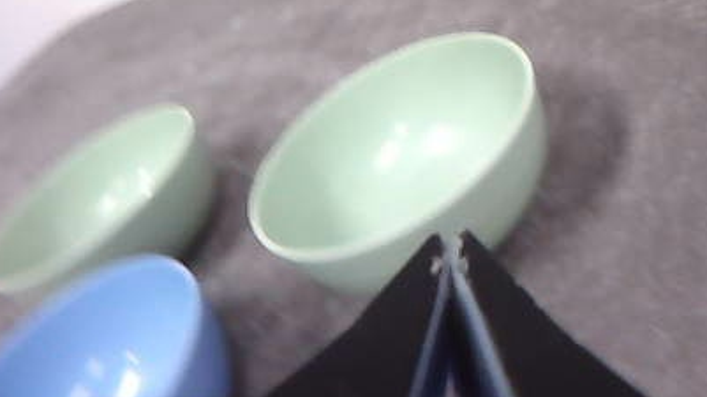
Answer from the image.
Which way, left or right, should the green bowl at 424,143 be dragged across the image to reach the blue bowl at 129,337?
left
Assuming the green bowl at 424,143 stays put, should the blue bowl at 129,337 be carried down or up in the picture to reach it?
up
